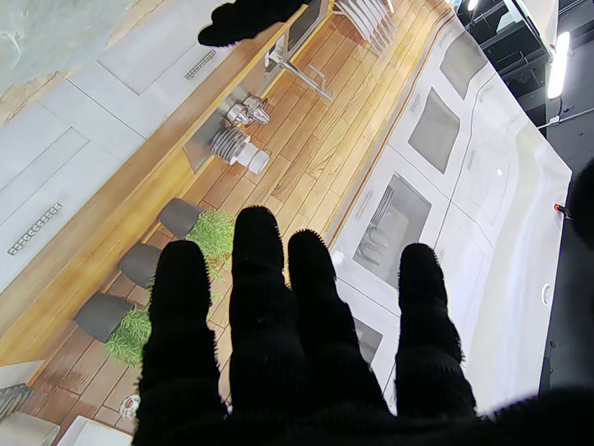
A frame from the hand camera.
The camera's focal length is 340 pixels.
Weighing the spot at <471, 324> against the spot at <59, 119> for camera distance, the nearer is the spot at <59, 119>.
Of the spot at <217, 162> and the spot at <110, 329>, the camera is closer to the spot at <110, 329>.
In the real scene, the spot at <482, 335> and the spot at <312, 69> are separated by 697 millimeters, point to point.
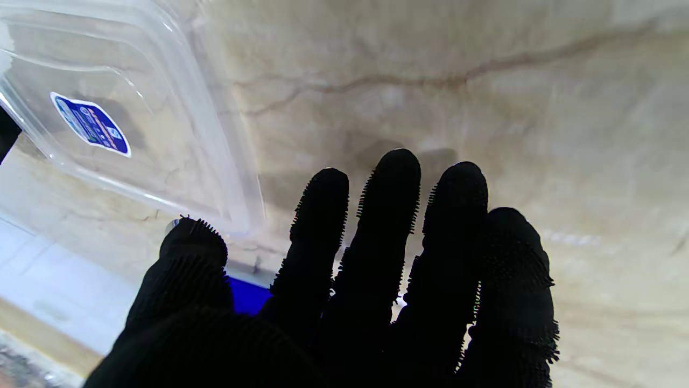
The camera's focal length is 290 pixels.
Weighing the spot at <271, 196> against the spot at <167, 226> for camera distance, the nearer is the spot at <271, 196>.
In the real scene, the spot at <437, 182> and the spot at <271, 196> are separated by 96 millimeters, point to point.
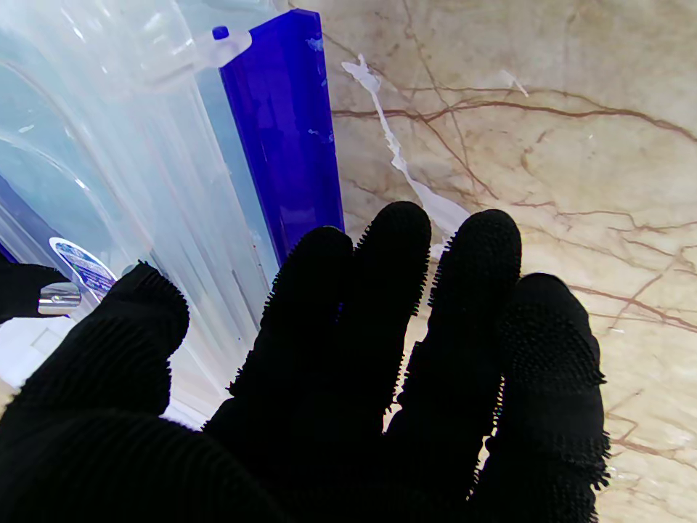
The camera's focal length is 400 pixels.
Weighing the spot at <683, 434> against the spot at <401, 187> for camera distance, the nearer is the spot at <401, 187>.
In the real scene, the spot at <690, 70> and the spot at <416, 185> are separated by 71 millimeters, point to point.
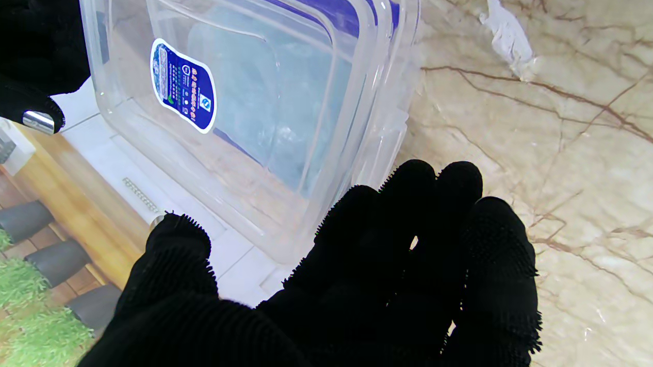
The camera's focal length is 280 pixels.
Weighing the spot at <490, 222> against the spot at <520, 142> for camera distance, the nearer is the spot at <490, 222>.
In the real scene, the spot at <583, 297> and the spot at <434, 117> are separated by 165 millimeters, point to point.
